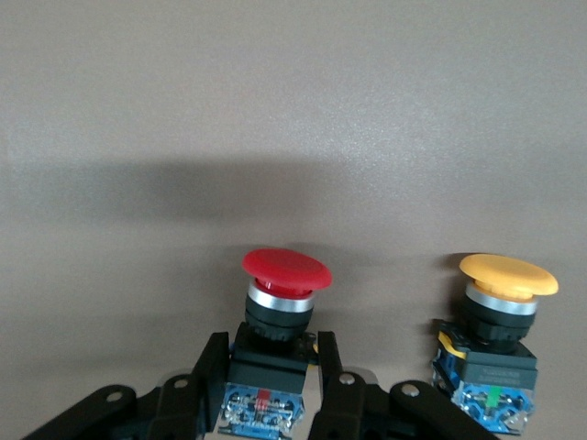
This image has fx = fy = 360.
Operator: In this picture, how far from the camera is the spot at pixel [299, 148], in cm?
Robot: Maybe 16.4 cm.
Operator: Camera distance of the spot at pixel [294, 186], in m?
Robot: Maybe 0.167 m.
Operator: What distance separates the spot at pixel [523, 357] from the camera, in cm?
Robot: Approximately 15.1 cm.
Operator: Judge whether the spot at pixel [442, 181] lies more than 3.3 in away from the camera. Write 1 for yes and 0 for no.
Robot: 1
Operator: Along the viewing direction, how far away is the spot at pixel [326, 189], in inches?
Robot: Estimated at 6.6 in.
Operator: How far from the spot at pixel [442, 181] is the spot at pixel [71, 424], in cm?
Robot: Somewhere around 16.5 cm.
